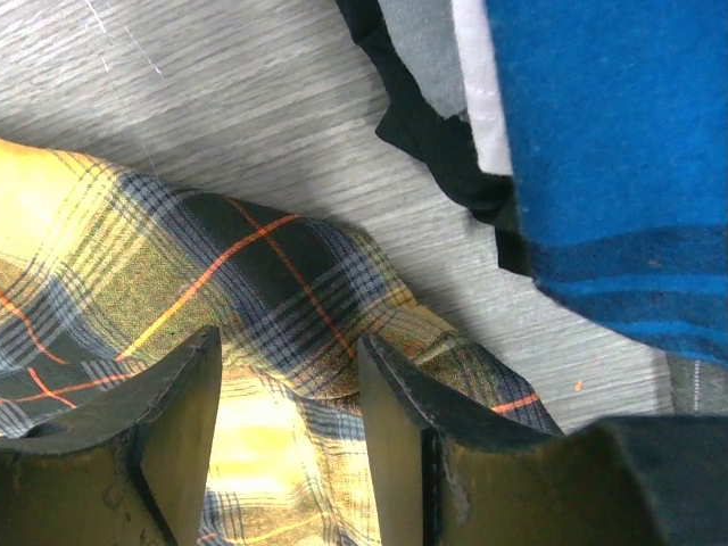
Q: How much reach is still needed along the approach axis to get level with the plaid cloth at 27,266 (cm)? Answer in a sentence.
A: Counting only the direction the gripper points, the plaid cloth at 27,266 is ahead of the jaw tips by 2.9 cm.
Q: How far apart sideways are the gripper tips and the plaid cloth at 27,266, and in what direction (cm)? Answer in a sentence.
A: To line the gripper up with the plaid cloth at 27,266, it needs to move 9.0 cm left.
